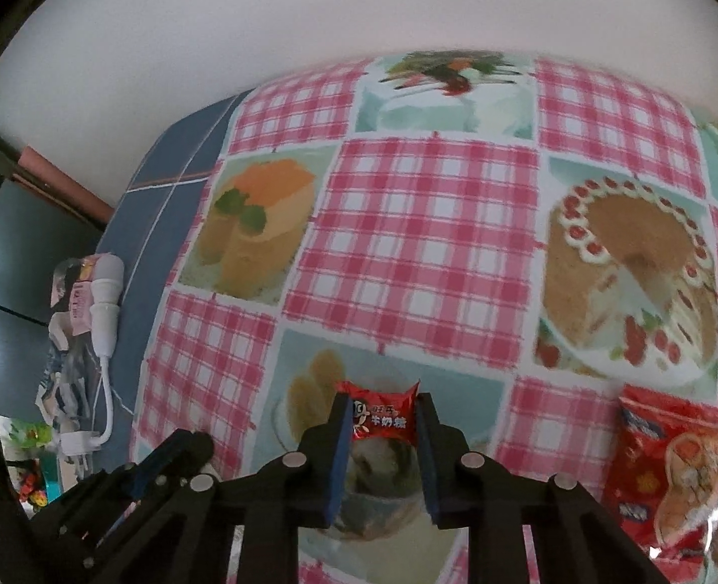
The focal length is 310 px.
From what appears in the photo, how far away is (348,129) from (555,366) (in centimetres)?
18.9

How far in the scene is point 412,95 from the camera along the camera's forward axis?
0.175 m

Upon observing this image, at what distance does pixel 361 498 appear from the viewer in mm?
120

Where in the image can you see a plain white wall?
(373, 11)

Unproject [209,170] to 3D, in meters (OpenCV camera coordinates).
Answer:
(-0.149, -0.123, 0.265)

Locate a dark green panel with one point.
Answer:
(17,247)

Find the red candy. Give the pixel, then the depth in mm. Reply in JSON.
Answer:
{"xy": [384, 414], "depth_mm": 108}

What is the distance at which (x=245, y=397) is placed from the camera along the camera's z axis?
0.160 m

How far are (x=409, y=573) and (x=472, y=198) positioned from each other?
0.189 metres

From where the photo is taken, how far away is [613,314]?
0.105m

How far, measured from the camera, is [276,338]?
0.164 metres

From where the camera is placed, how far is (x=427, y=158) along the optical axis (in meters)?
0.164

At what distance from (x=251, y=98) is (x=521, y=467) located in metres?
0.347

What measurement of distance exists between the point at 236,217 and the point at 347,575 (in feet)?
0.784

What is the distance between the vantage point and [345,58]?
0.821 ft

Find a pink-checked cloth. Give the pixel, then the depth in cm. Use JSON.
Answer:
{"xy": [424, 247], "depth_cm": 15.0}

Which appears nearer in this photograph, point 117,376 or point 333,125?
point 333,125

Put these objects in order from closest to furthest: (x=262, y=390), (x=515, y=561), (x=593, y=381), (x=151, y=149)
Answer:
(x=515, y=561) → (x=593, y=381) → (x=262, y=390) → (x=151, y=149)

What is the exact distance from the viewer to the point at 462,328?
131 mm

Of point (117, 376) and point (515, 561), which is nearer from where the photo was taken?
point (515, 561)

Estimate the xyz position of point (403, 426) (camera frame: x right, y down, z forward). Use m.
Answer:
(0.016, 0.049, 0.105)
